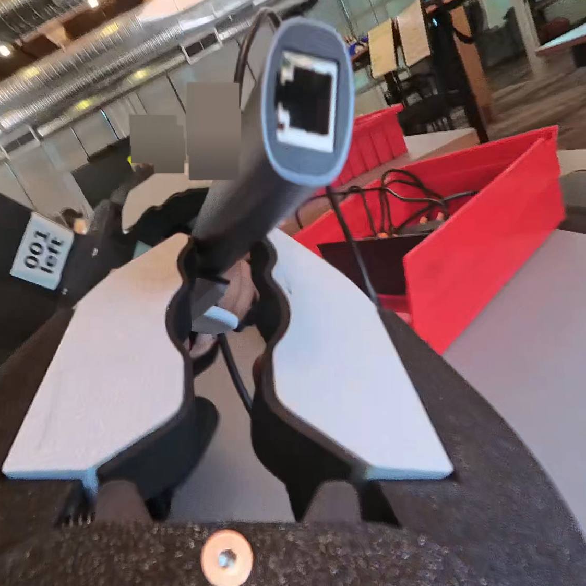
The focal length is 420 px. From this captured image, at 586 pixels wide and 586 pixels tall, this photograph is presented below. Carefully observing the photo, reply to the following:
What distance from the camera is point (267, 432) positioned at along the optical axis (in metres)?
0.074

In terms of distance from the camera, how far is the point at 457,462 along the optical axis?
0.071m

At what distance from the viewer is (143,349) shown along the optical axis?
0.265 ft

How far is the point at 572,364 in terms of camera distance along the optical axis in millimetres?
330

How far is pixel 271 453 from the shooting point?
0.076 m

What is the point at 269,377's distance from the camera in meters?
0.080

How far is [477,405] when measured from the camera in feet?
0.264

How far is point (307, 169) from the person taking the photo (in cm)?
7.3

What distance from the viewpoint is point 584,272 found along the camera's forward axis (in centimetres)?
41.8

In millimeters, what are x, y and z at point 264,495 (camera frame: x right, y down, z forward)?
(-26, 148, 322)
